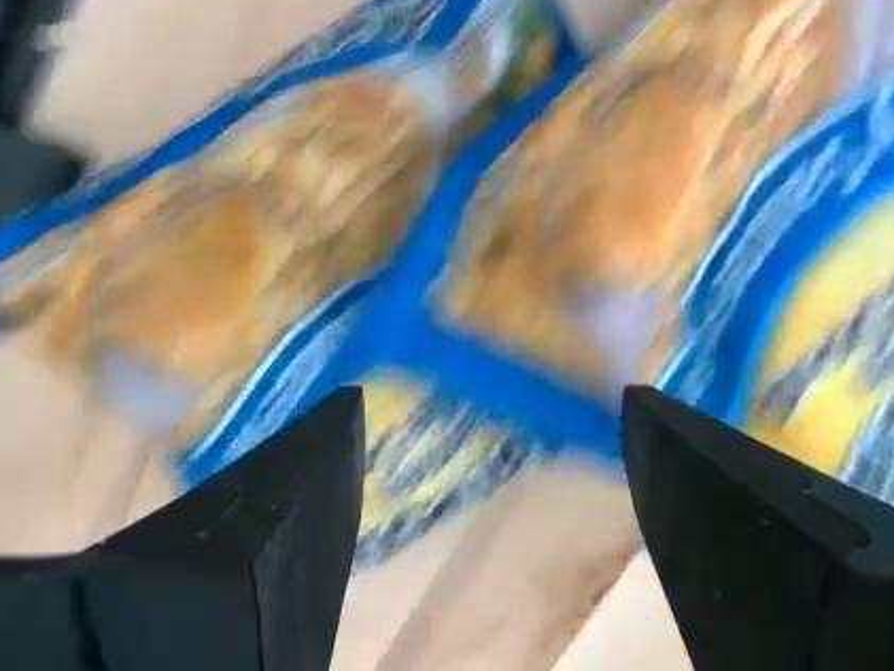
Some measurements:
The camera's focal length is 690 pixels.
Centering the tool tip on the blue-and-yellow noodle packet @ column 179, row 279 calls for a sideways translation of 62 millimeters left.
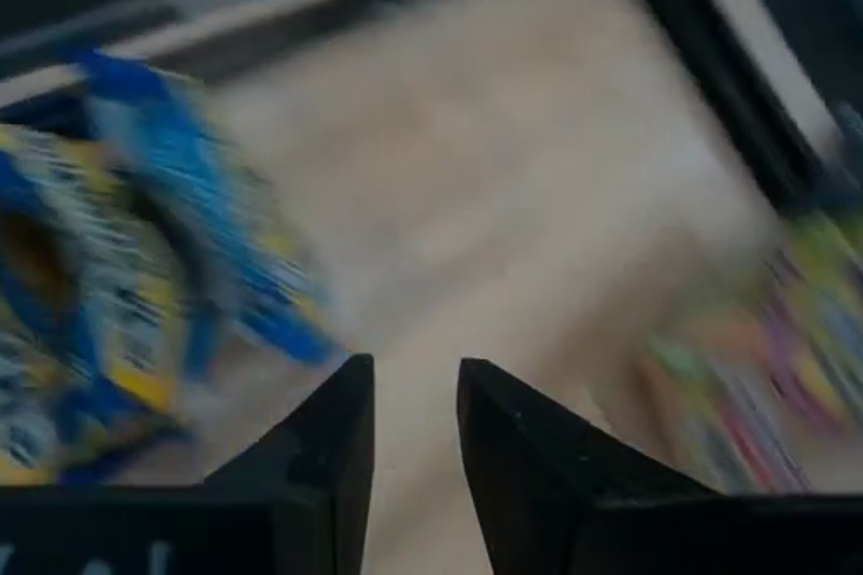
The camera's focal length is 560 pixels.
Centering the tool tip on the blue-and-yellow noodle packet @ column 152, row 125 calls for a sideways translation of 81 millimeters left.
